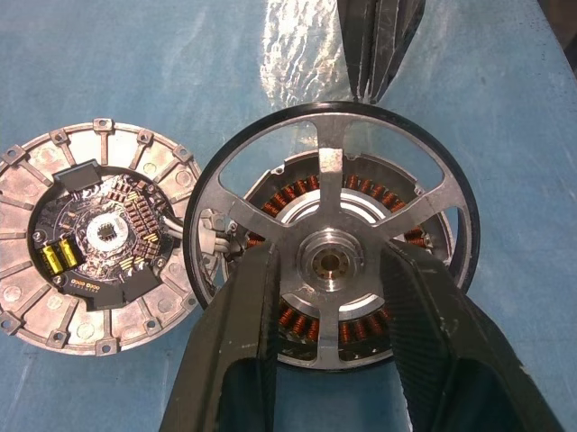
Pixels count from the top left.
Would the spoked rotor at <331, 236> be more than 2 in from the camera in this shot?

yes

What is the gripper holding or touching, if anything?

Its fingertips are on either side of the hub of the spoked metal wheel, but it isn't clear whether they are touching it.

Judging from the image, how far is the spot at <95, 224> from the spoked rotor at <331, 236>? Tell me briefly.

Approximately 3.7 in.

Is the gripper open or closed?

The gripper is open, with a clear gap between its two fingers.

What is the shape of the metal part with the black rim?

It is a round wheel shape with spokes running from a central hub to the rim.

